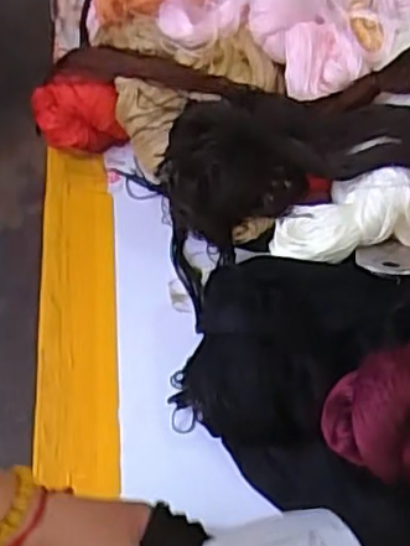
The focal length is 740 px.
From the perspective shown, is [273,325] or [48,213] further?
[48,213]

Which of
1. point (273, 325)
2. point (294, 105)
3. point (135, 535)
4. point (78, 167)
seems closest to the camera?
point (135, 535)

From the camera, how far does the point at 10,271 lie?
56.89 inches

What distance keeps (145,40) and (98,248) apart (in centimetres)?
18.6

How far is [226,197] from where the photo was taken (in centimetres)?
62.3

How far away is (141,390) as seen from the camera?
1.921 feet

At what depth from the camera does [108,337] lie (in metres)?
0.630

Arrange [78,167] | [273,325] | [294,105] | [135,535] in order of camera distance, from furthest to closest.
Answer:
[78,167], [294,105], [273,325], [135,535]

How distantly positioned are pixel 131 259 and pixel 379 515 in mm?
308

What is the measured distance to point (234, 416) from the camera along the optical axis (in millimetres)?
533

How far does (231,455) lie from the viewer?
1.780 feet

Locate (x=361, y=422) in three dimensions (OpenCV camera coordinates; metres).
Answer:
(0.103, 0.099, 0.476)

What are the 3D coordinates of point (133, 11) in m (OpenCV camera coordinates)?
(-0.063, -0.238, 0.742)

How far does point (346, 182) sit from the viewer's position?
617mm

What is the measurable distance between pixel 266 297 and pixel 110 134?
0.248 meters

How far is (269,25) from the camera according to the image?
65.9 centimetres

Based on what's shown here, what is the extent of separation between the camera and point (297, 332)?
1.781 feet

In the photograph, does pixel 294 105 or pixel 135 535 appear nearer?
pixel 135 535

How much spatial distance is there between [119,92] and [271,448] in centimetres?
34.4

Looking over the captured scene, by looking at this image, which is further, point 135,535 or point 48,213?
point 48,213

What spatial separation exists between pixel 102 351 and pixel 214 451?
13.6 centimetres

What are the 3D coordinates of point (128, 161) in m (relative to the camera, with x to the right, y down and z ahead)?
(-0.069, -0.100, 0.723)

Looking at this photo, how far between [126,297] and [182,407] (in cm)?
12.6
